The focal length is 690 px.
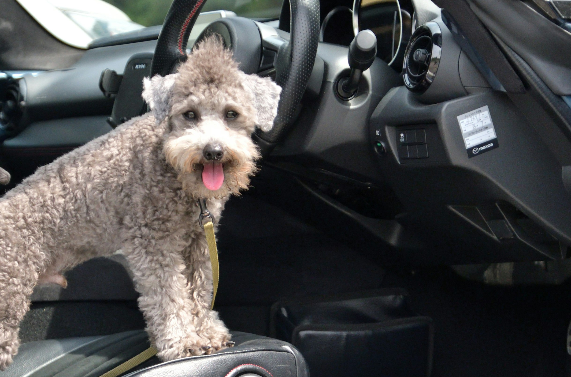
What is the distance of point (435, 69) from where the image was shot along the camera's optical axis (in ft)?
6.23

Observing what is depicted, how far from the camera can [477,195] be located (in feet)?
6.69

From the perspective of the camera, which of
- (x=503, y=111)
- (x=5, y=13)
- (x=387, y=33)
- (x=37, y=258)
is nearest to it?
(x=503, y=111)

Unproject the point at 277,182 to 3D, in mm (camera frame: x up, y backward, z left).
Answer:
(23, -2865, 32)

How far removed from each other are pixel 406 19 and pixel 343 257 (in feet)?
3.98

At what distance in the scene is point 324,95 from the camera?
2.20 m

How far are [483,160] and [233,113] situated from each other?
0.74 metres

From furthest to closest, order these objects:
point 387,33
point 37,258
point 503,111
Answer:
point 387,33, point 37,258, point 503,111

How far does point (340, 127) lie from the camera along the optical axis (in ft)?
7.34

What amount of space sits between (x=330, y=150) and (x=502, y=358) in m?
1.13

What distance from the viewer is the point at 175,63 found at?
2385 millimetres

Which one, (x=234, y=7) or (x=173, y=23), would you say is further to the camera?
(x=234, y=7)

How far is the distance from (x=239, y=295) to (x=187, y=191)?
110 centimetres

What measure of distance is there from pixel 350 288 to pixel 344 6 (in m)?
1.23

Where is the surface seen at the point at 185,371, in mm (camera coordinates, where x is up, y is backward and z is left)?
(-429, -1618, 234)

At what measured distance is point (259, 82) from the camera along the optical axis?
6.69 ft

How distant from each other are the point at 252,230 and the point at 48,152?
0.97 m

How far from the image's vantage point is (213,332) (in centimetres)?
216

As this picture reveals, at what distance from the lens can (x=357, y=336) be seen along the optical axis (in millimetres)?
2462

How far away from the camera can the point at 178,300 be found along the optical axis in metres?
2.14

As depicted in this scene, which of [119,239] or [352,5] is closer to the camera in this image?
[119,239]

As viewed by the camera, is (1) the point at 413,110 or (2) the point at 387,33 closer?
(1) the point at 413,110

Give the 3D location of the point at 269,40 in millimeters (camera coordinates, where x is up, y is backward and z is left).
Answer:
(493, -2297, 54)
